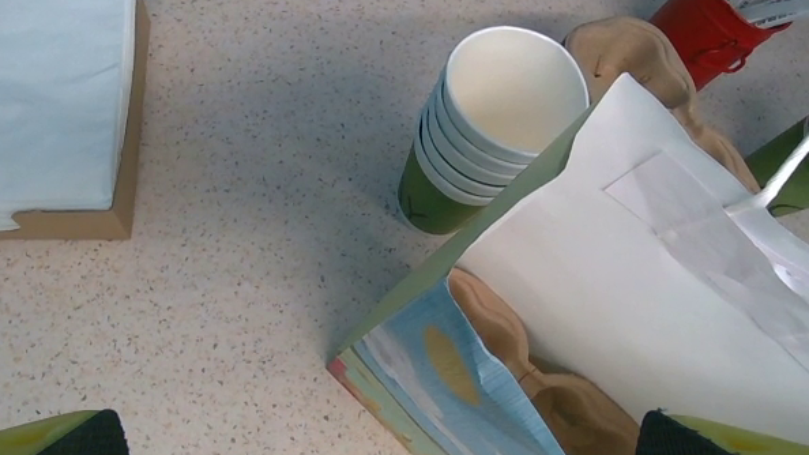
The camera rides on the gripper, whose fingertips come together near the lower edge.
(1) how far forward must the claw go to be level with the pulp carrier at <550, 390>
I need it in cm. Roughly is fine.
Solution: 22
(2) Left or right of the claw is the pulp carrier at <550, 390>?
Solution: right
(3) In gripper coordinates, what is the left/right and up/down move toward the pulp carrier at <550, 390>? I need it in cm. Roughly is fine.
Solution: 12 right, 18 down
